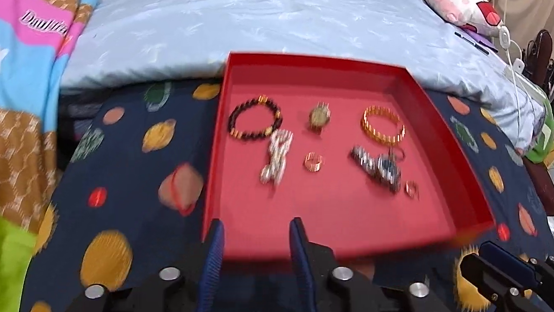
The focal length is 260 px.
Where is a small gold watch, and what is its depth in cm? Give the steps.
Location: (319, 117)
Opposite edges: (309, 126), (328, 108)
Size in the image = √((328 - 309)² + (126 - 108)²) = 26 px
Real size ≈ 2.8 cm
Depth = focal length · real size / size in the image = 260 · 2.8 / 26 = 28.0 cm
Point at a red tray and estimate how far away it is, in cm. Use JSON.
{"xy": [440, 120], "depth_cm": 23.0}
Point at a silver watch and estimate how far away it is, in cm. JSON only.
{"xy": [377, 167], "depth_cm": 22.3}
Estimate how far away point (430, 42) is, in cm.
42.8
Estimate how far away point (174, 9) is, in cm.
41.7
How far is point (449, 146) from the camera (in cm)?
21.4
